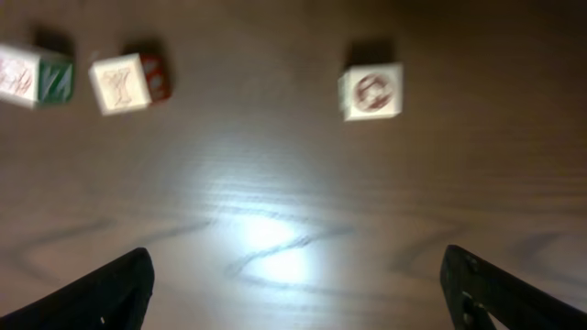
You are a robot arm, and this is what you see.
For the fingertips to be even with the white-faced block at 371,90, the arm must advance 10.5 centimeters.
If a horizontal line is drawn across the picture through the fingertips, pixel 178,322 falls below it.
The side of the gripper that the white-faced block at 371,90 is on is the right.
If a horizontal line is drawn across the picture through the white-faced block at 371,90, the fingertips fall below it.
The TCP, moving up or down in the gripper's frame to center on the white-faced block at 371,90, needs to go 3.8 centimeters up.
